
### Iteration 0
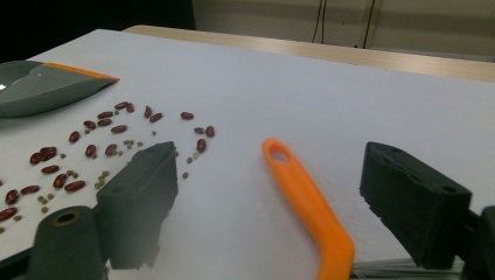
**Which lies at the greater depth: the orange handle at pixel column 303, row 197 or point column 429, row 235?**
As for the orange handle at pixel column 303, row 197 and point column 429, row 235, the farther away is the orange handle at pixel column 303, row 197.

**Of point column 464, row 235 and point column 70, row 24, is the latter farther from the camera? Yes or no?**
Yes

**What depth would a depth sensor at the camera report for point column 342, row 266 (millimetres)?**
Point column 342, row 266 lies at roughly 141 mm from the camera.


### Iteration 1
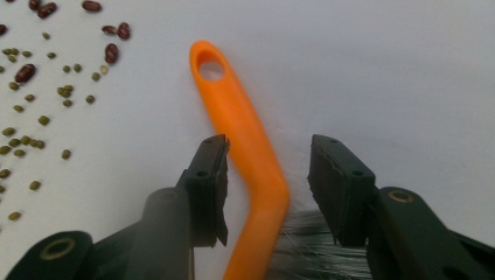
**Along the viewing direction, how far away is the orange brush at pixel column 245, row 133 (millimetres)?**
The orange brush at pixel column 245, row 133 lies at roughly 125 mm from the camera.

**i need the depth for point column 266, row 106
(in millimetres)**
Along the camera's viewing axis, point column 266, row 106 is 153 mm out.

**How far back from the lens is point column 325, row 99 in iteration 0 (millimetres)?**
Point column 325, row 99 in iteration 0 appears at a camera distance of 286 mm.

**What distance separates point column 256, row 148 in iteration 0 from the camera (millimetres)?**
Looking through the camera, point column 256, row 148 in iteration 0 is about 236 mm away.

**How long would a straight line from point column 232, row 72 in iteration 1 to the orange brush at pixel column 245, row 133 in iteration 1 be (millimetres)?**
The 3D distance between point column 232, row 72 in iteration 1 and the orange brush at pixel column 245, row 133 in iteration 1 comes to 52 mm.

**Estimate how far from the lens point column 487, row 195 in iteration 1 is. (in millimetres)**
Point column 487, row 195 in iteration 1 appears at a camera distance of 126 mm.

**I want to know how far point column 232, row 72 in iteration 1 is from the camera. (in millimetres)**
The scene depth at point column 232, row 72 in iteration 1 is 158 mm.

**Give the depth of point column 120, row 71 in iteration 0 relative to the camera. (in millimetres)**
Measured from the camera, point column 120, row 71 in iteration 0 is 391 mm away.

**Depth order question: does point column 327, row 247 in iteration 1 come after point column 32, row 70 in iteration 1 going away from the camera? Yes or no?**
No

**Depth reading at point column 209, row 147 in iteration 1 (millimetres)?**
The distance from the camera to point column 209, row 147 in iteration 1 is 91 mm.

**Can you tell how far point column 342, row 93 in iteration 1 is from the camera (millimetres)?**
The camera sees point column 342, row 93 in iteration 1 at a depth of 153 mm.

